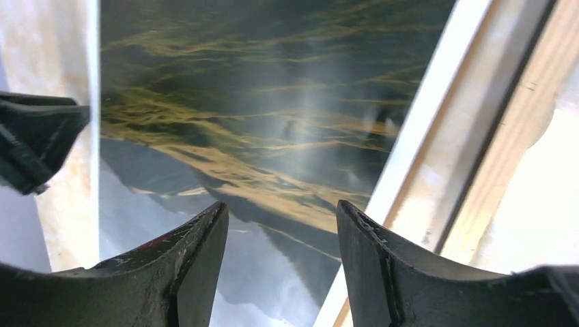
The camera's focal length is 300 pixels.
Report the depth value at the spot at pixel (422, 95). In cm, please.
16.2 centimetres
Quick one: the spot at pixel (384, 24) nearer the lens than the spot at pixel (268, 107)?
Yes
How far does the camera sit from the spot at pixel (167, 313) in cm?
7.4 centimetres
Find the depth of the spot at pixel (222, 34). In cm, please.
20.8 centimetres
